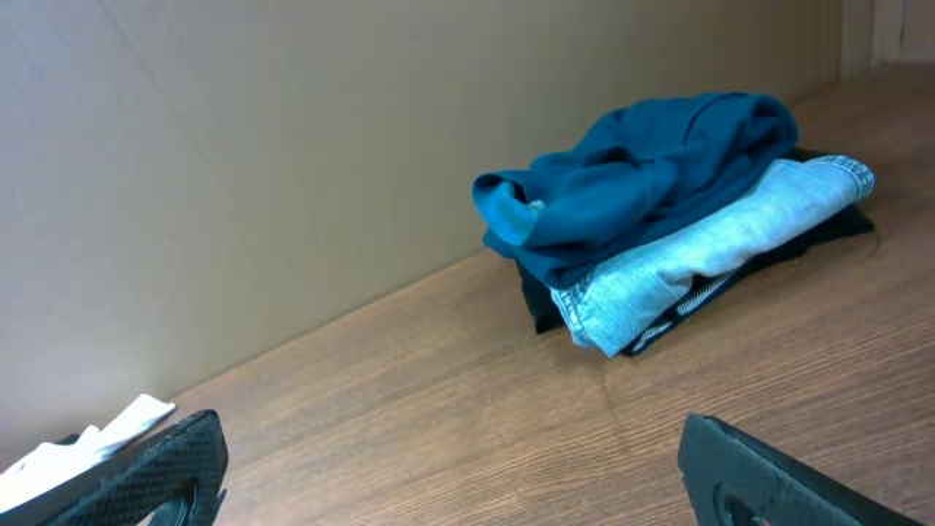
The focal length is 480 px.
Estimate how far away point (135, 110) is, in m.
0.510
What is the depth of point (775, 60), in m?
0.558
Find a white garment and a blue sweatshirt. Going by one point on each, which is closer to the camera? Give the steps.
White garment: at (56, 462), depth ≈ 63.6 cm
Blue sweatshirt: at (669, 158), depth ≈ 37.0 cm
Compare the depths: 37.0 < 63.6
Answer: blue sweatshirt
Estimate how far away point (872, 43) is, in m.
0.558
